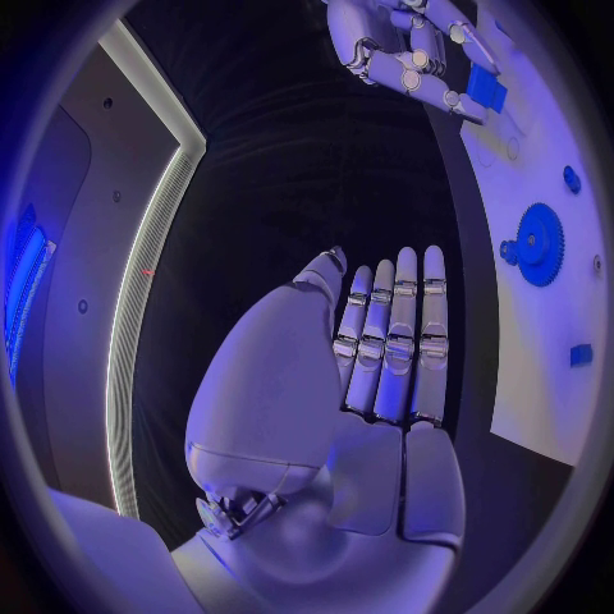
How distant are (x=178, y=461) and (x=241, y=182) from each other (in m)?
1.205

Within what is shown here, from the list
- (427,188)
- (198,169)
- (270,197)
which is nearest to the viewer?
(427,188)

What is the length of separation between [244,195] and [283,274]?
17.81 inches

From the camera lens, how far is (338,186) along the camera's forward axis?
25.49 inches

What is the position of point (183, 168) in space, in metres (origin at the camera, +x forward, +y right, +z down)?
(0.950, -0.954, -0.847)

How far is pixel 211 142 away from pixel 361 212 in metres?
1.382

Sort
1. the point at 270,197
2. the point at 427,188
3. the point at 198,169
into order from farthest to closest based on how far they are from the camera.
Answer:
the point at 198,169
the point at 270,197
the point at 427,188

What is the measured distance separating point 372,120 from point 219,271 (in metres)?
0.995

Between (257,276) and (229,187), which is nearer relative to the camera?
(257,276)

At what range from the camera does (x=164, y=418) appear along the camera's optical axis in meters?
0.649

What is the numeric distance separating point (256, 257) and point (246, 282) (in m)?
0.087

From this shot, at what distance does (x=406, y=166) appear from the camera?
0.581 meters

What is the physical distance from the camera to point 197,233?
2.678 feet

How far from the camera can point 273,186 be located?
2.413 feet

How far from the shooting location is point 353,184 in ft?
2.074

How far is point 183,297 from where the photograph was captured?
74.8 centimetres

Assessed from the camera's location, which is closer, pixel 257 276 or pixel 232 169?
pixel 257 276

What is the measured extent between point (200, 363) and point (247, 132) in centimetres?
120.9

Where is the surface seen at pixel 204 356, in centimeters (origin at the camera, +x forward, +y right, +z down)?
(64.5, -44.5, 16.1)

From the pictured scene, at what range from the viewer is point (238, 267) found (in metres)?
0.679

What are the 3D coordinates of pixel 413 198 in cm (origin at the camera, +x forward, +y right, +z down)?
(54.6, 39.3, -33.3)

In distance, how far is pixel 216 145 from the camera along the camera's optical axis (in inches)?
40.18

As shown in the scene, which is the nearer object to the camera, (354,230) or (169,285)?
(354,230)
